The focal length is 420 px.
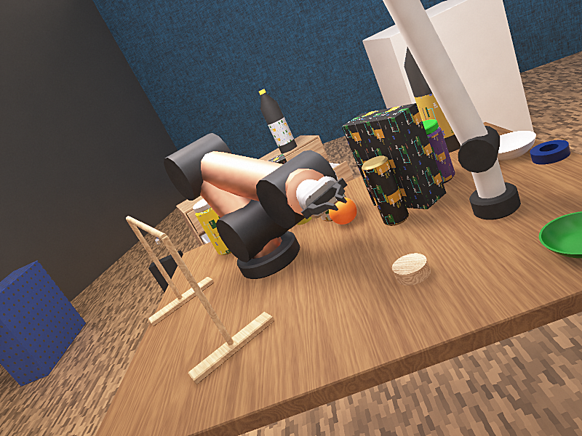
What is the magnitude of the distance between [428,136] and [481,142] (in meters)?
0.218

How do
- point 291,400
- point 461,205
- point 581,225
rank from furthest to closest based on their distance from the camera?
point 461,205
point 581,225
point 291,400

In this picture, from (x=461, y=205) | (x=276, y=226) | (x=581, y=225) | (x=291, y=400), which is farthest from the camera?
(x=276, y=226)

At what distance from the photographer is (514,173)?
810mm

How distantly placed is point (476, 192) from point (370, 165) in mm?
191

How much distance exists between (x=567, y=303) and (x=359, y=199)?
0.575m

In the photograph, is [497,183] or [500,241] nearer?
[500,241]

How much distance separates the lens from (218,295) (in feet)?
2.957

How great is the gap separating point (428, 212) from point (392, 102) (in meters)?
2.125

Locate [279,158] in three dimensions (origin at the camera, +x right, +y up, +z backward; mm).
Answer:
(-28, 148, -1049)

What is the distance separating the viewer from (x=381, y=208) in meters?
0.825

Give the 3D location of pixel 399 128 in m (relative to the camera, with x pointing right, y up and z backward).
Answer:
(0.199, 0.164, -0.772)

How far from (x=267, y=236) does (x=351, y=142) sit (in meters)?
0.269

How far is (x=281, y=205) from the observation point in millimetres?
774

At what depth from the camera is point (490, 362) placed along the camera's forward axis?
1.218 metres

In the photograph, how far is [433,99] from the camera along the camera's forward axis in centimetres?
99.3

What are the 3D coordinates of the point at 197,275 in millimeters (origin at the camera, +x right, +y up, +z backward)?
(-234, -145, -1049)

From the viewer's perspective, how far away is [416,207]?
0.854 m

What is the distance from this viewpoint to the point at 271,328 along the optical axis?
706mm

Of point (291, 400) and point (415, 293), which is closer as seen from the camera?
point (291, 400)

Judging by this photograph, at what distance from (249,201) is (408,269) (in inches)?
15.00

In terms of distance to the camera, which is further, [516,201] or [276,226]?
[276,226]

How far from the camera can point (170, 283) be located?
924mm
